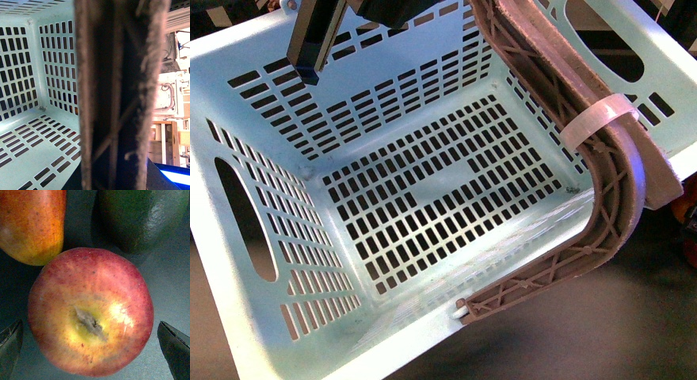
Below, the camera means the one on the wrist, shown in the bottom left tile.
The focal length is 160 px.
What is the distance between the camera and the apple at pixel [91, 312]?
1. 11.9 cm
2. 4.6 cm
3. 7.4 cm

3

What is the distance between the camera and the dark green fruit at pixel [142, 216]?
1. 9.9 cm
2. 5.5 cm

1

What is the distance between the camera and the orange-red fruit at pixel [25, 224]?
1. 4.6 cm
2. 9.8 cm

2

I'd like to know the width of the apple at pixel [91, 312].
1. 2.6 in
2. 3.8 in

1

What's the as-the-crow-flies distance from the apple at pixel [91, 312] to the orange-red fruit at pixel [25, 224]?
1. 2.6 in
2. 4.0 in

1

